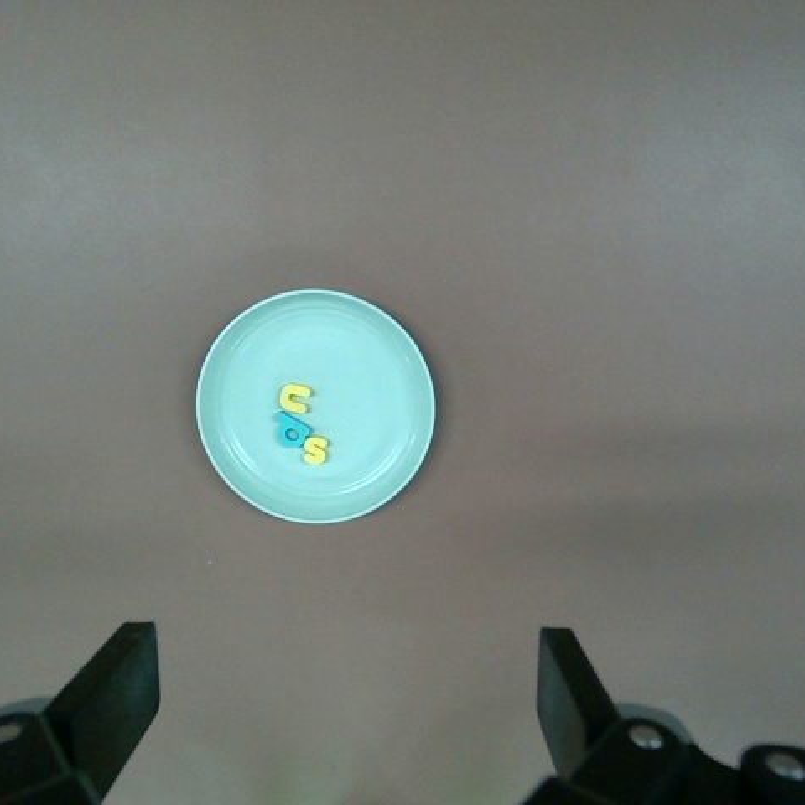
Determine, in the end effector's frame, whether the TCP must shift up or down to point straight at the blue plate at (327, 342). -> Up
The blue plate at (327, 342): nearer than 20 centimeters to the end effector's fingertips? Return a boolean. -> False
